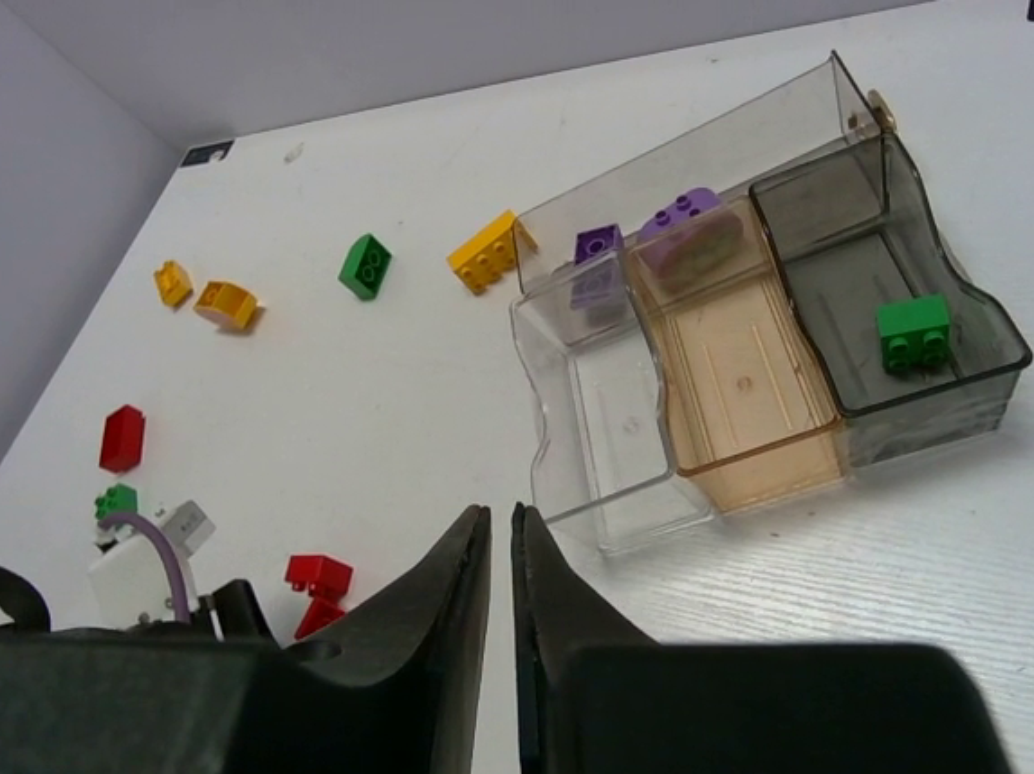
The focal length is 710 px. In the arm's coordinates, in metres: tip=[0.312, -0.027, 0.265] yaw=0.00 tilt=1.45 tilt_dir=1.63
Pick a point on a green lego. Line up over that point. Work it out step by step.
Green lego: at (912, 325)
Spot straight below the gripper: (753, 719)
Gap right in the picture ≈ 0.115 m
Gap up in the picture ≈ 0.171 m
Picture right, in the arm's axes = (cos(yaw), sin(yaw)) = (cos(0.00), sin(0.00)) = (1.000, 0.000)
Picture up, in the arm's axes = (-sin(yaw), cos(yaw)) = (0.000, 1.000)
Move = gap right × picture right + gap up × picture up = 0.115 × (1.000, 0.000) + 0.171 × (0.000, 1.000) = (0.115, 0.171) m
New position = tip + move = (0.312, -0.027) + (0.115, 0.171) = (0.427, 0.144) m
Distance to move = √(0.115² + 0.171²) = 0.206 m
Lined up to begin with (within 0.02 m)? 0.206 ≥ 0.02, so no
